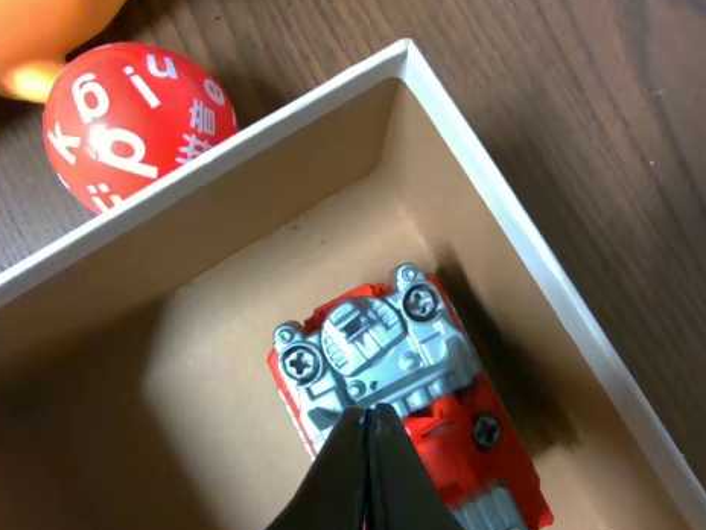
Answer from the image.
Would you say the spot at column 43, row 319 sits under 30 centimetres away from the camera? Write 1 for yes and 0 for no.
1
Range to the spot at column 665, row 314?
20.9 centimetres
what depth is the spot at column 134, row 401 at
20.4 centimetres
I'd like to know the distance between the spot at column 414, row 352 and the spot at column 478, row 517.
4.7 centimetres
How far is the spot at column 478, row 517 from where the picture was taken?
13.2 centimetres
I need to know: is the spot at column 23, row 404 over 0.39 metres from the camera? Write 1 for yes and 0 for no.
0
